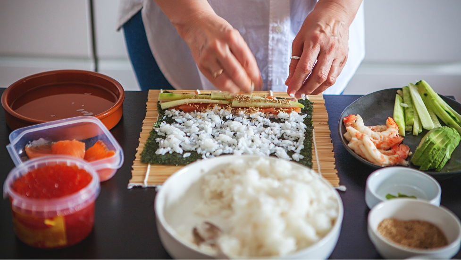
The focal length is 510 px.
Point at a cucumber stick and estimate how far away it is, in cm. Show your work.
Pixel: (267, 105)
Edge pixels: (232, 104), (304, 106)
Apparent size = √((304 − 232)² + (106 − 104)²) = 72 px
Real size ≈ 10.5 cm
Depth = focal length × real size ÷ apparent size = 510 × 10.5 ÷ 72 = 74.4 cm
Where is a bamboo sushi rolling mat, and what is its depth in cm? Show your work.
Pixel: (164, 172)
Edge pixels: (136, 151), (330, 138)
Apparent size = √((330 − 136)² + (151 − 138)²) = 194 px
Real size ≈ 24.6 cm
Depth = focal length × real size ÷ apparent size = 510 × 24.6 ÷ 194 = 64.7 cm
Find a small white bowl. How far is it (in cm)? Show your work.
Pixel: (401, 185)
Edge pixels: (366, 185), (439, 186)
Apparent size = √((439 − 366)² + (186 − 185)²) = 73 px
Real size ≈ 7.8 cm
Depth = focal length × real size ÷ apparent size = 510 × 7.8 ÷ 73 = 54.5 cm
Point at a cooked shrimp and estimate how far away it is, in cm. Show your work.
Pixel: (376, 141)
Edge pixels: (342, 121), (406, 157)
Apparent size = √((406 − 342)² + (157 − 121)²) = 73 px
Real size ≈ 9.2 cm
Depth = focal length × real size ÷ apparent size = 510 × 9.2 ÷ 73 = 64.3 cm
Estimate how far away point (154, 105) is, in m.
0.757
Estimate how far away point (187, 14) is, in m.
0.679
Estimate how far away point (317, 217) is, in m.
0.468
